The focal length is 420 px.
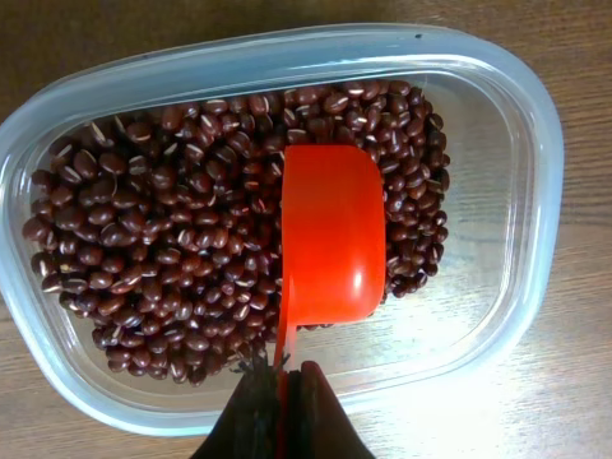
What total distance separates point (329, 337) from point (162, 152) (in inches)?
5.62

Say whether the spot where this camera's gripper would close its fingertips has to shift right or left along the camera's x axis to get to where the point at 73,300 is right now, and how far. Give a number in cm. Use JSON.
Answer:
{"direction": "left", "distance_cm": 6.7}

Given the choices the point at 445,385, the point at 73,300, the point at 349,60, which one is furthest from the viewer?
the point at 445,385

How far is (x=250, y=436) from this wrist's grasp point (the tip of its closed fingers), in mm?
36

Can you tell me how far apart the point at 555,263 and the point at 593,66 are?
3.79 inches

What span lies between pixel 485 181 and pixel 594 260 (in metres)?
0.083

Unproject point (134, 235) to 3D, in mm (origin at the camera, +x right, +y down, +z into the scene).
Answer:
(-51, 2, 122)

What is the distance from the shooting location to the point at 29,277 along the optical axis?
11.4 centimetres

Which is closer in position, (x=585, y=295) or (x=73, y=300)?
(x=73, y=300)

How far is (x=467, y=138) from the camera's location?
0.188 meters

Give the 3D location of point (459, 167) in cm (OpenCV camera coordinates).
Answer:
(7.1, -2.8, 19.3)

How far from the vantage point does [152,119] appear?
11.5 centimetres

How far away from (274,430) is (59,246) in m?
0.086

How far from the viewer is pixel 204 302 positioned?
0.445 ft

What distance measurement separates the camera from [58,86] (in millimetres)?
98

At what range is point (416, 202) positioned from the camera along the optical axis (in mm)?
155

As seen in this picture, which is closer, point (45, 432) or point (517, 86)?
point (517, 86)

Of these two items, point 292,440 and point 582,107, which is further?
point 582,107

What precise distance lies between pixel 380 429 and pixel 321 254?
0.193 meters

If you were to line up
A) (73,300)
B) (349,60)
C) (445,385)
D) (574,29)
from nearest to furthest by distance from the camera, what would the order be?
(349,60) → (73,300) → (445,385) → (574,29)

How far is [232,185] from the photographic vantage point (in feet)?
0.420

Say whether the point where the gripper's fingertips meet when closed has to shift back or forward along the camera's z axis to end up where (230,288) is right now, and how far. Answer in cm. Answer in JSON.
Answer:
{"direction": "forward", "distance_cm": 4.0}

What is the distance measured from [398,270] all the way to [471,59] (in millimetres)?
83

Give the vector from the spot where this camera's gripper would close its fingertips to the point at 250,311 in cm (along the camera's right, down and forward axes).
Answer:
(-1.6, -0.6, 4.8)

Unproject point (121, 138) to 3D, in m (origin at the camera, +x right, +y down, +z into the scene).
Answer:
(-0.051, -0.025, 0.112)

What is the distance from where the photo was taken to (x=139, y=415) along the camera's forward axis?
0.450 feet

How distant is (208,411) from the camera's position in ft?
0.470
